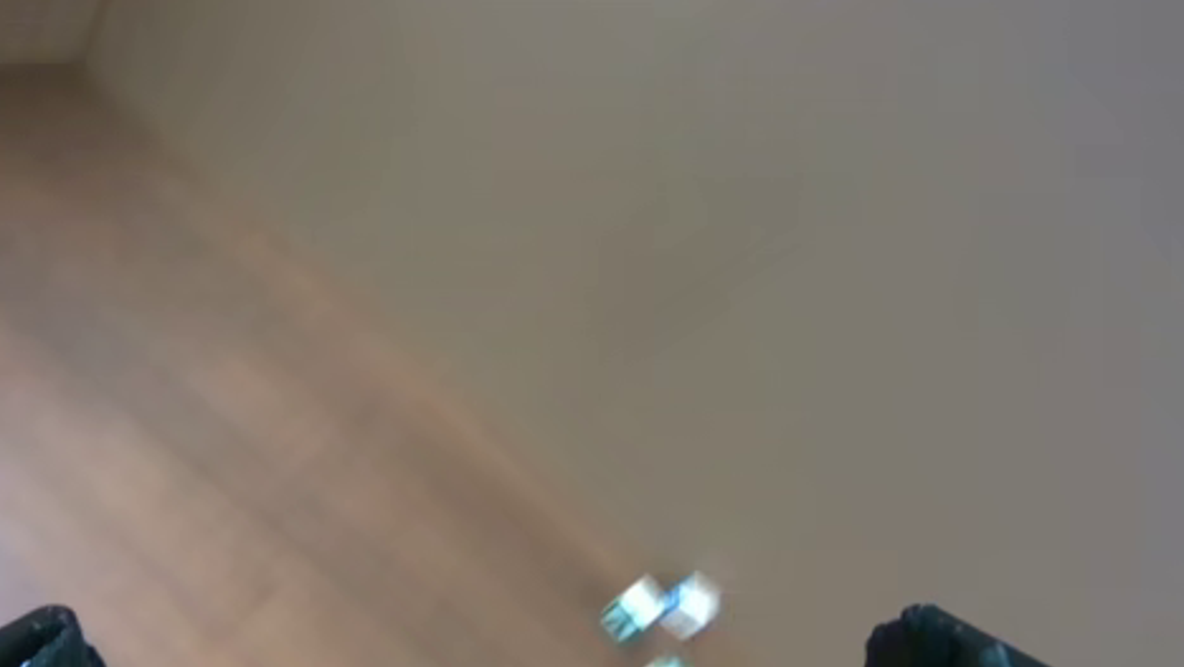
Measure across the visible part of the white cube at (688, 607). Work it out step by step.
Actual size ≈ 5.6 cm
Endpoints: (667, 629), (712, 584)
Apparent size = √((712 − 667)² + (629 − 584)²) = 64 px
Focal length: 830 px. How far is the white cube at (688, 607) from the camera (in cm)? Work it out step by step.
Distance from the camera = focal length × actual size ÷ apparent size = 830 × 5.6 ÷ 64 = 72.6 cm
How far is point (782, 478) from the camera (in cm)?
66.7
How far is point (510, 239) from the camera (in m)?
0.68
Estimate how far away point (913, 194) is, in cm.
55.8
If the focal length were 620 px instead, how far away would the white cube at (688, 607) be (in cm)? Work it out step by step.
Distance from the camera = focal length × actual size ÷ apparent size = 620 × 5.6 ÷ 64 = 54.2 cm
